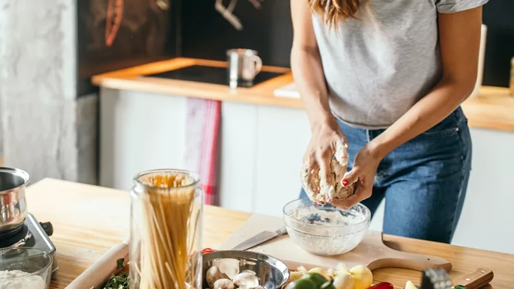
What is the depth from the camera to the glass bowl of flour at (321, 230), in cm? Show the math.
Opposite edges: (283, 219), (369, 227)
Actual size across the line of sight ≈ 15.6 cm
Size in the image = √((369 − 283)² + (227 − 219)²) = 86 px
Focal length ≈ 640 px
Depth = focal length × actual size / size in the image = 640 × 15.6 / 86 = 116.1 cm
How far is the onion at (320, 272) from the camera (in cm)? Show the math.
Opposite edges: (307, 271), (330, 278)
Actual size across the line of sight ≈ 3.8 cm
Size in the image = √((330 − 307)² + (278 − 271)²) = 24 px
Depth = focal length × actual size / size in the image = 640 × 3.8 / 24 = 101.3 cm
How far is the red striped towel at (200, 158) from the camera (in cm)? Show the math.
Opposite edges: (209, 99), (205, 203)
Actual size across the line of sight ≈ 38.3 cm
Size in the image = √((209 − 205)² + (203 − 99)²) = 104 px
Depth = focal length × actual size / size in the image = 640 × 38.3 / 104 = 235.7 cm
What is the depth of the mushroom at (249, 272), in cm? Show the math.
Opposite edges: (241, 271), (256, 274)
Actual size across the line of sight ≈ 2.4 cm
Size in the image = √((256 − 241)² + (274 − 271)²) = 15 px
Depth = focal length × actual size / size in the image = 640 × 2.4 / 15 = 102.4 cm
